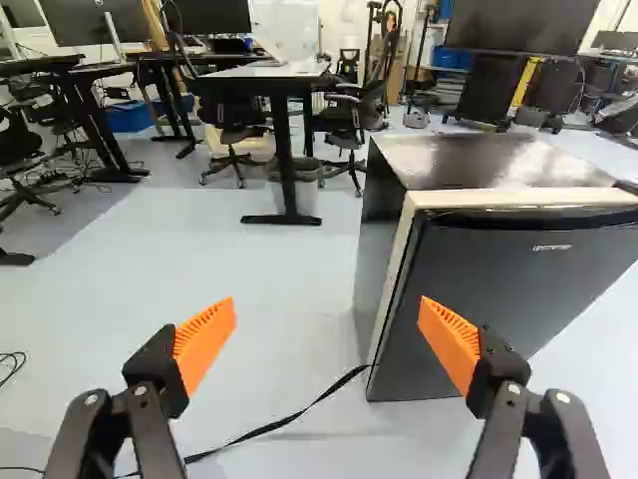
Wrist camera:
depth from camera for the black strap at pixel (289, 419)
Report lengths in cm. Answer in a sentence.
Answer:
The range from the camera to the black strap at pixel (289, 419) is 82.4cm.
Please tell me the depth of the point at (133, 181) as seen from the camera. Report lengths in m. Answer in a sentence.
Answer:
The z-distance from the camera to the point at (133, 181) is 2.294m.
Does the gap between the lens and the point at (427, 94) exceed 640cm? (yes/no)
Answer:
No
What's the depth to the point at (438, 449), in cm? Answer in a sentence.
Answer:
Along the camera's viewing axis, the point at (438, 449) is 75.8cm out.
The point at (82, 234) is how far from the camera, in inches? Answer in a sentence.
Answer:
The point at (82, 234) lies at roughly 66.2in from the camera.
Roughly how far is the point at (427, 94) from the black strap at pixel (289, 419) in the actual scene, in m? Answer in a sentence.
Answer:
The segment joining the point at (427, 94) and the black strap at pixel (289, 419) has a length of 5.707m.
